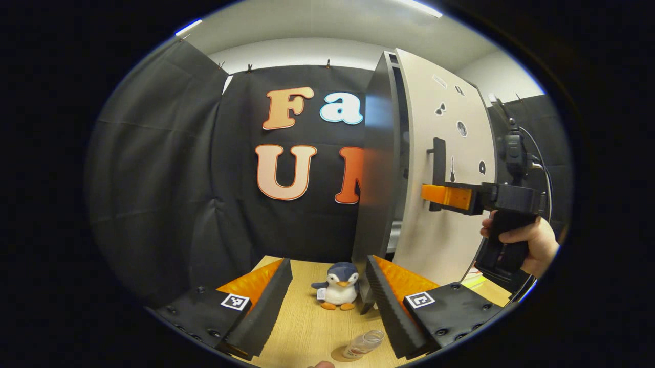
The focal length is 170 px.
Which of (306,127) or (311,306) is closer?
(311,306)

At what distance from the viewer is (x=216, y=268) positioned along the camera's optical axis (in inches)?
26.69

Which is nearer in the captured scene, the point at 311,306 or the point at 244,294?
the point at 244,294

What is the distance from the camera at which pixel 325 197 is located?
821mm

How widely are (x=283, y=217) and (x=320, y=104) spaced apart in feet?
2.49

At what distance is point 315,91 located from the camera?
85.3 cm

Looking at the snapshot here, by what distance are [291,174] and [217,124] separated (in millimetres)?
605

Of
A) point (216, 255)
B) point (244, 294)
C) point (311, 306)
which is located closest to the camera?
point (244, 294)

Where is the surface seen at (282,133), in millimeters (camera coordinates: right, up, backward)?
(-239, 329, -831)

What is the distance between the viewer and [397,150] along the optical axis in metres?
0.33

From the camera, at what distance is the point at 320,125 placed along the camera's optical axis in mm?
839

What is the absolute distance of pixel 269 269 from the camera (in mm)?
120

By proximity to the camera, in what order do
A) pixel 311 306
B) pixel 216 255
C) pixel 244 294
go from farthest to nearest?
1. pixel 216 255
2. pixel 311 306
3. pixel 244 294

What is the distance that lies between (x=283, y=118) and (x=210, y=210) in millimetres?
718

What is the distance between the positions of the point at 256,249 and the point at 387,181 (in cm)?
89.1

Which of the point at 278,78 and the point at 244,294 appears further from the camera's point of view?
the point at 278,78

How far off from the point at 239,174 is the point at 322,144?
1.632ft

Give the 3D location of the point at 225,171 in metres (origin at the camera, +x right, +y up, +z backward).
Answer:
(-0.565, 0.089, -0.795)

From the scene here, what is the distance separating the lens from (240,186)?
0.84 m

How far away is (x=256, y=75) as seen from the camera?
32.86 inches

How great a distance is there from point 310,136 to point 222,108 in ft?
2.10

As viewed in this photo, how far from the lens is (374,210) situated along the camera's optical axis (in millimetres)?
459

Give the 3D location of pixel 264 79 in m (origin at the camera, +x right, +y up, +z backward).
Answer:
(-0.418, 0.830, -0.838)
